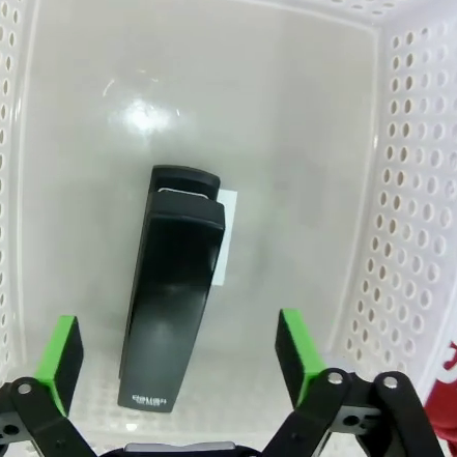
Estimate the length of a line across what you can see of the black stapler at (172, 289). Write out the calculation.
Real size ≈ 2.9 cm
Edges: (133, 283), (207, 295)
Size in the image = sqrt((207 - 133)^2 + (295 - 283)^2) = 75 px
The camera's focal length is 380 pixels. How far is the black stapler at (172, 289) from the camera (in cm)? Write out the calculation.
Distance from the camera = focal length * real size / size in the image = 380 * 2.9 / 75 = 14.7 cm
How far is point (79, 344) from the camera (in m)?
0.146
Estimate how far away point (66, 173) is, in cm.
18.2
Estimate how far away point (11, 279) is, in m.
0.189
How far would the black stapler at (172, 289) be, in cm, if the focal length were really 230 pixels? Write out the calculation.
Distance from the camera = focal length * real size / size in the image = 230 * 2.9 / 75 = 8.9 cm
